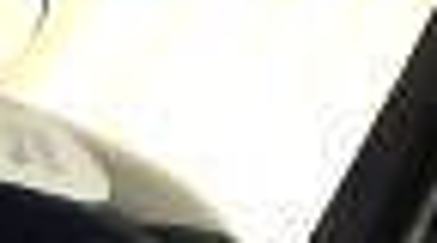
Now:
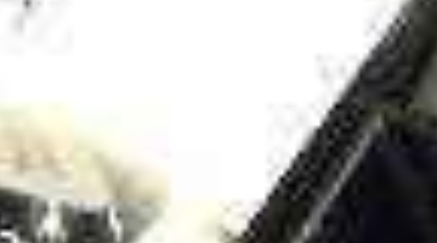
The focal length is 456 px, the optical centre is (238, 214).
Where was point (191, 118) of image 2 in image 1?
[241, 101]
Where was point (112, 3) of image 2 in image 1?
out of view
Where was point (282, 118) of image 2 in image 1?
[343, 94]
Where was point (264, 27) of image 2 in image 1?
[304, 1]
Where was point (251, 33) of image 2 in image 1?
[292, 9]
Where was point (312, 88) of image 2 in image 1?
[371, 59]
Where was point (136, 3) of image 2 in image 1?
out of view
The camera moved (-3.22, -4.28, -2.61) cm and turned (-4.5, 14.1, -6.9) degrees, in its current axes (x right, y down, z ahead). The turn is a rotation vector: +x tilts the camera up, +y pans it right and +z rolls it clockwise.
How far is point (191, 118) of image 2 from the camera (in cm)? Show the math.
In image 1: (241, 101)
Lens distortion: small
Corrected for the turn = (241, 101) rotated by (4.5, -14.1, 6.9) degrees = (142, 53)
Parallax in y = 53 − 118 = -65 px
Pixels from centre = 53 − 214 = -161 px
Depth = (focal length × move down − pixels from centre × move ahead) ÷ parallax = (456 × (-4.28) − (-161) × (-2.61)) ÷ (-65) = (-1951.68 − 420.21) ÷ (-65) = -2371.89 ÷ (-65) = 36.5 cm
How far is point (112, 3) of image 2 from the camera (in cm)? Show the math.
In image 1: out of view, so can't triangulate
Depth by eye ≈ 28.5 cm
